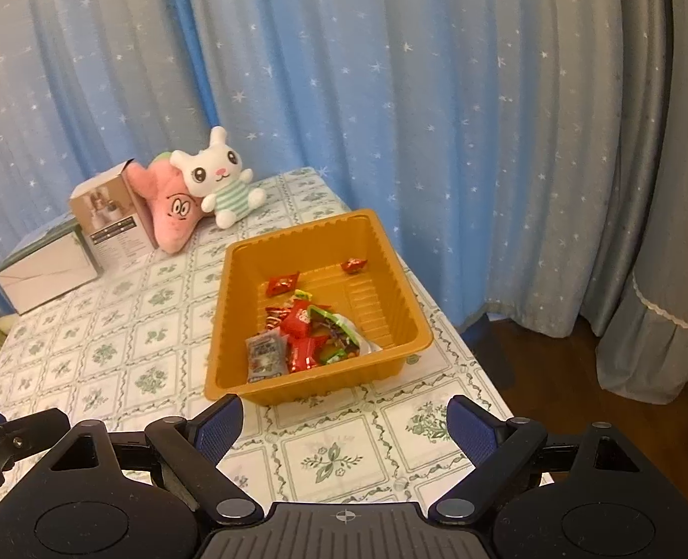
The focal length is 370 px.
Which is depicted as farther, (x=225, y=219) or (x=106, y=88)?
(x=106, y=88)

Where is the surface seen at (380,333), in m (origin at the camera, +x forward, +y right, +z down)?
(0.421, 0.042, 0.061)

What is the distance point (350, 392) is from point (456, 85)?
2.585 ft

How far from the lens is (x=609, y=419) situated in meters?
0.95

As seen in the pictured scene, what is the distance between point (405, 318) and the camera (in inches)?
14.24

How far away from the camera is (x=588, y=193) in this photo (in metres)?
0.89

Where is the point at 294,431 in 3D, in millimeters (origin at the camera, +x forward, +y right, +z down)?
(340, -48, 145)

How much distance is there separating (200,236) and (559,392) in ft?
3.87

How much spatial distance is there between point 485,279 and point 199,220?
0.95 meters

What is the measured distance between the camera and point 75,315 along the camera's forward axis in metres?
0.58

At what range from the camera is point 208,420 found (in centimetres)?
9.6

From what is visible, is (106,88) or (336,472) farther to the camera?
(106,88)

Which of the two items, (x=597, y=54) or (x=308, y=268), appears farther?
(x=597, y=54)

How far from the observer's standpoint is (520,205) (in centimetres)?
104.7

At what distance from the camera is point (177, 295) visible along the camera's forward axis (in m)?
0.56

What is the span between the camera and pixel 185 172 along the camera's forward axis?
0.65 m

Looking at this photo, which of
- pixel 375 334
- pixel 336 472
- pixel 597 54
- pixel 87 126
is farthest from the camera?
pixel 87 126

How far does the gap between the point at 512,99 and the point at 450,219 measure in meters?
0.38

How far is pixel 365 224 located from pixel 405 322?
0.640 feet

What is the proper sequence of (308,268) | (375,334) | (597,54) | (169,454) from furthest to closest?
1. (597,54)
2. (308,268)
3. (375,334)
4. (169,454)

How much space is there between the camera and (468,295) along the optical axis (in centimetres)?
124.8

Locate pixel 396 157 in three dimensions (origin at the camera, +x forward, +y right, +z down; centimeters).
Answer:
(94.2, 13.7, -32.2)

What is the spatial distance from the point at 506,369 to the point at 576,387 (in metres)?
0.27
